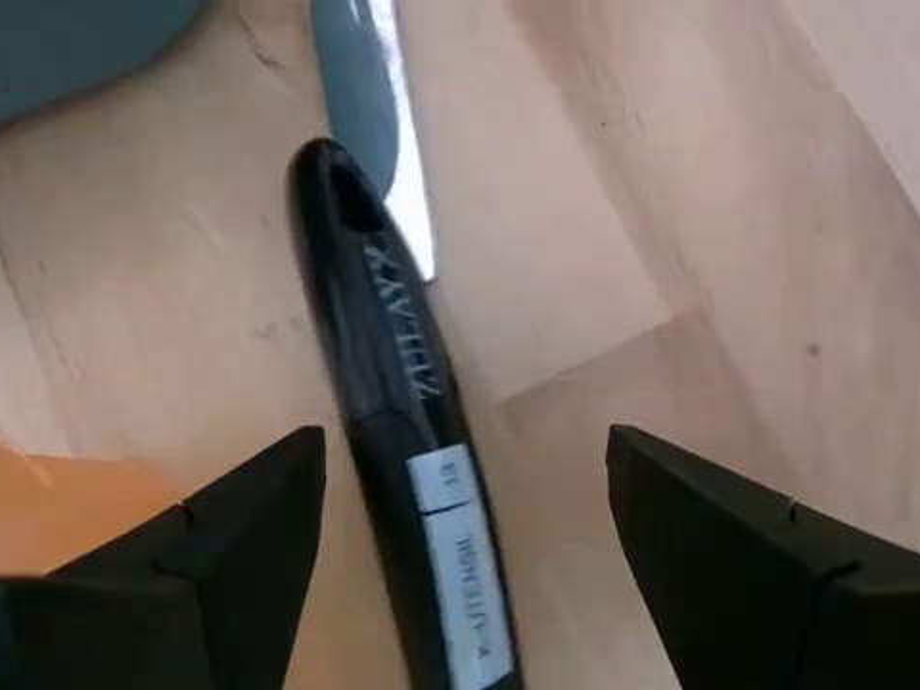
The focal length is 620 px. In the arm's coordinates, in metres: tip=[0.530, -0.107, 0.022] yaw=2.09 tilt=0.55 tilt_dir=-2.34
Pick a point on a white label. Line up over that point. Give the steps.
White label: pixel (460, 562)
Where the gripper would land: (470, 458)
Offset right in the image ≈ -0.002 m
Offset up in the image ≈ -0.017 m
Image right, in the arm's axes = (cos(yaw), sin(yaw)) = (cos(2.09), sin(2.09)) = (-0.496, 0.868)
Image up, in the arm's axes = (-sin(yaw), cos(yaw)) = (-0.868, -0.496)
Move = offset right · image right + offset up · image up = -0.002 · (-0.496, 0.868) + (-0.017) · (-0.868, -0.496) = (0.016, 0.007) m
Goal = tip + move = (0.530, -0.107) + (0.016, 0.007) = (0.546, -0.100) m
Distance to move = √(0.016² + 0.007²) = 0.017 m
Lined up before moving (within 0.02 m)? 0.017 < 0.02, so yes
